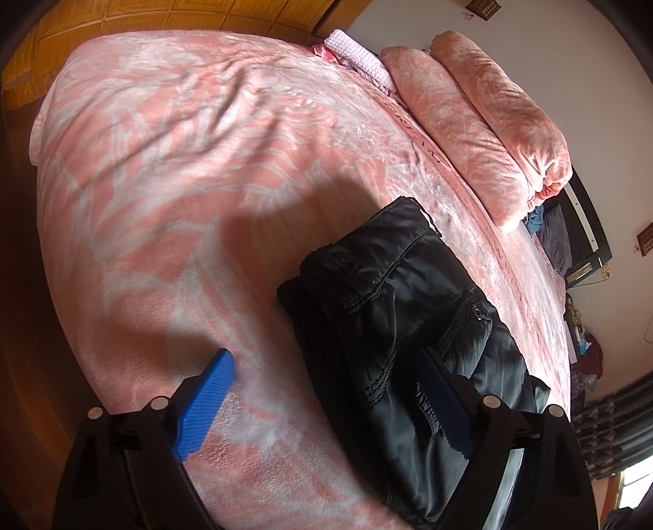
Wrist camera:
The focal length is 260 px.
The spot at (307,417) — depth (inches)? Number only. 4.5
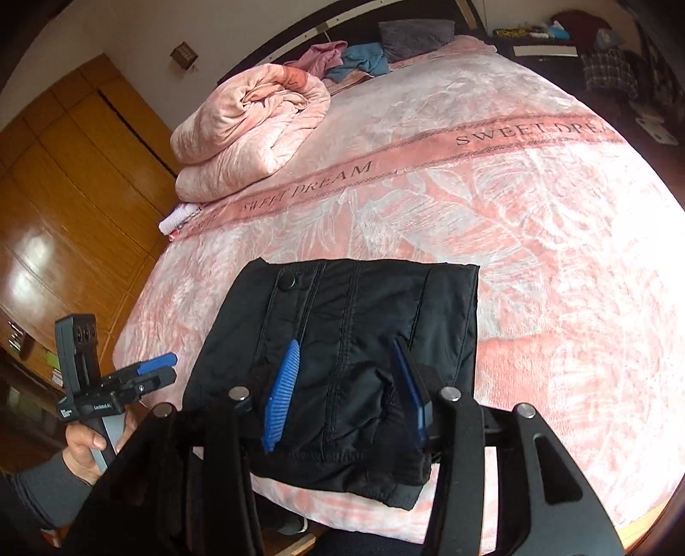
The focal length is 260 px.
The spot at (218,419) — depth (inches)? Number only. 2.5
